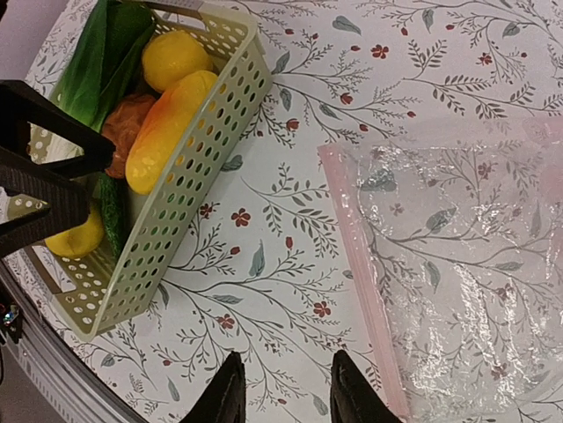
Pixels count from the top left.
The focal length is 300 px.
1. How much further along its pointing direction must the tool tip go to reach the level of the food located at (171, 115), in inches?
6.2 in
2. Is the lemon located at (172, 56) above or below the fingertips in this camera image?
Above
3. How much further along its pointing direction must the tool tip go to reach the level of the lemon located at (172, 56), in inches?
8.1 in
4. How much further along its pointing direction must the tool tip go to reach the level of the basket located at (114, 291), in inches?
3.7 in
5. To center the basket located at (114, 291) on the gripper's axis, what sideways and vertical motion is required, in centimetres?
Left by 13.2 cm / down by 5.6 cm
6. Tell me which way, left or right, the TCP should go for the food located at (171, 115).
Left
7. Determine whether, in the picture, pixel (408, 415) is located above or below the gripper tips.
Below
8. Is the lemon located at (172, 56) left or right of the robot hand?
Left
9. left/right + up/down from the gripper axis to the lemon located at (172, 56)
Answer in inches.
Left by 3.9 in / up by 4.4 in
